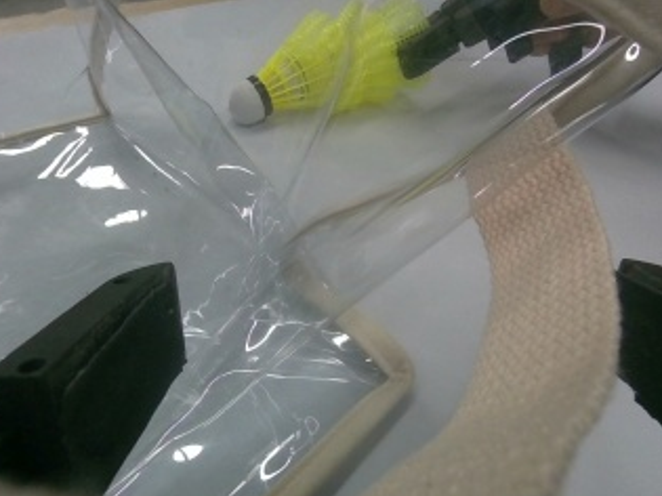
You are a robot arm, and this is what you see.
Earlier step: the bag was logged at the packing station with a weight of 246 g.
Query: In this picture, how far from the camera is the spot at pixel column 368, row 305?
Result: 194 millimetres
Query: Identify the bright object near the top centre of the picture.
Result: It is a neon yellow badminton shuttlecock, apparently nested in a stack, with a white rounded tip.
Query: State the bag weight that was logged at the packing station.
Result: 246 g
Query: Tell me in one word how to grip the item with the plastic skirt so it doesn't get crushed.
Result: Gently
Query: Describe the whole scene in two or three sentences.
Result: A clear plastic bag with beige edging and a woven beige strap lies on a pale surface. Behind it are neon yellow shuttlecocks with a black gripper-like object beside them. Black gripper fingers show at the left and right edges of the view.
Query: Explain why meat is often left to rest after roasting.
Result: Resting lets the juices redistribute so the meat stays moist when it is cut.
Query: Distance of the shuttlecock @ column 322, row 66 from the lens?
Result: 296 millimetres
